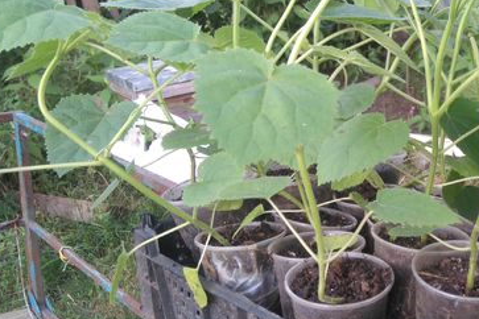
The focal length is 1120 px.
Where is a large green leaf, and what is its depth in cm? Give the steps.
Position in the image: (263, 106)
Opposite edges: (194, 83), (331, 128)
Size in the image = √((331 - 194)² + (128 - 83)²) = 144 px
True size ≈ 11.6 cm
Distance = focal length × true size / size in the image = 1120 × 11.6 / 144 = 90.2 cm
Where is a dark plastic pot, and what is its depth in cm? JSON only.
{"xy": [459, 310], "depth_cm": 103.5}
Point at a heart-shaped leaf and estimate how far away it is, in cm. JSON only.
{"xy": [20, 19], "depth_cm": 103.4}
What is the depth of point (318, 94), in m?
0.908
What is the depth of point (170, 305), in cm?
123.9
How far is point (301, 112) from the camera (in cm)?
89.5
